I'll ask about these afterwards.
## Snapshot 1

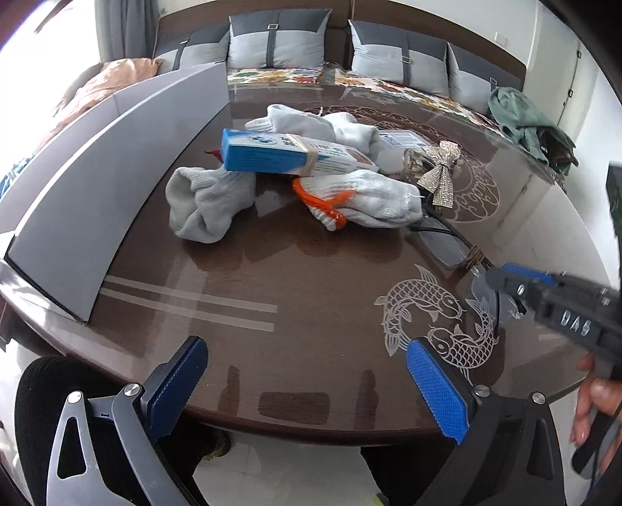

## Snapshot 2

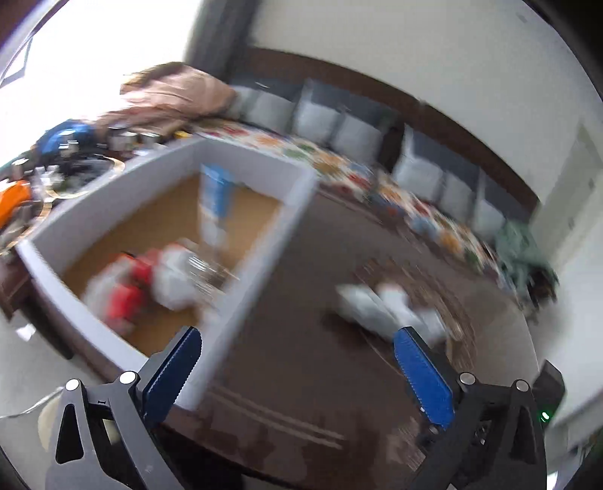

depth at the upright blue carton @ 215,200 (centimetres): 28.0
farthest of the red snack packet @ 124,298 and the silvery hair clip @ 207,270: silvery hair clip
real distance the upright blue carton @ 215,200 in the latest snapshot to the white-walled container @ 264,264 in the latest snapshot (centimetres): 11.3
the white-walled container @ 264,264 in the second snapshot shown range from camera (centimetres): 24.7
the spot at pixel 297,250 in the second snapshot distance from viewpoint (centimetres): 44.1
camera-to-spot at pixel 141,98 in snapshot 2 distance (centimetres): 77.2
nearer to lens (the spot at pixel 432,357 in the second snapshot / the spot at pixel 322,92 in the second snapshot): spot at pixel 432,357 in the second snapshot
